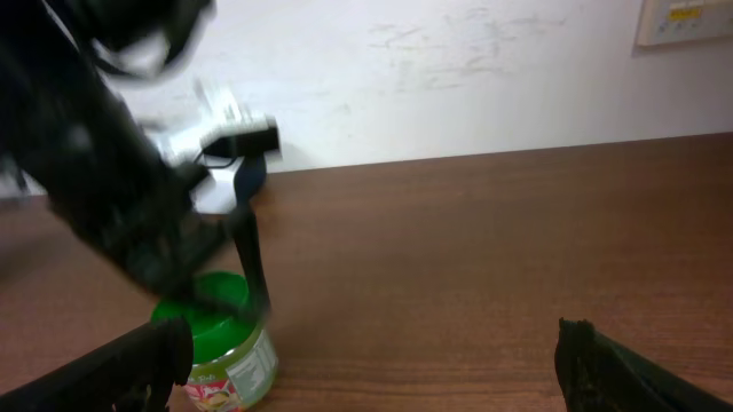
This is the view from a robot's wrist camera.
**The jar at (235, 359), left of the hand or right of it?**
left

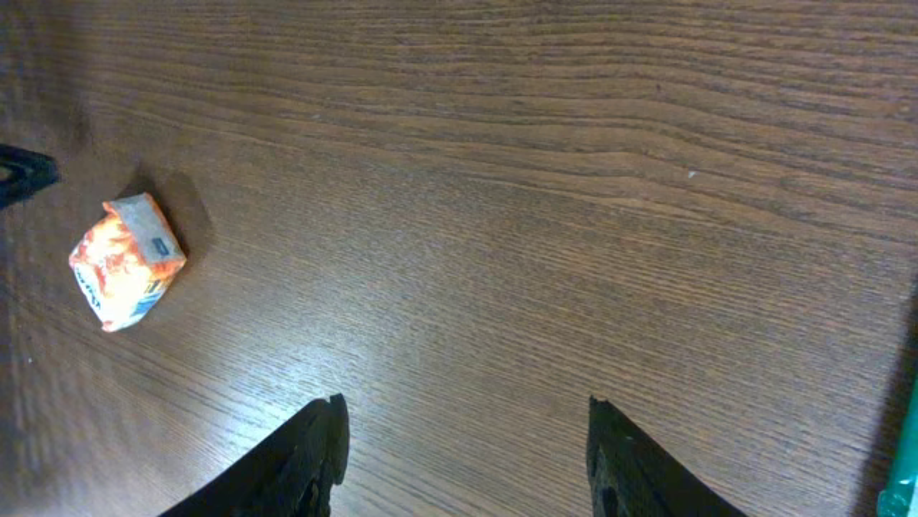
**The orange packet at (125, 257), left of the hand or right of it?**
left

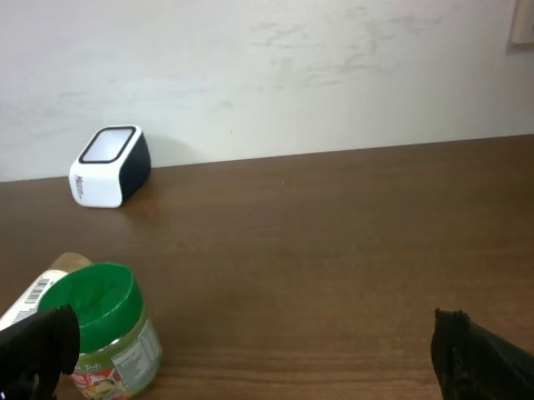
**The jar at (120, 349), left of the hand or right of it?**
left

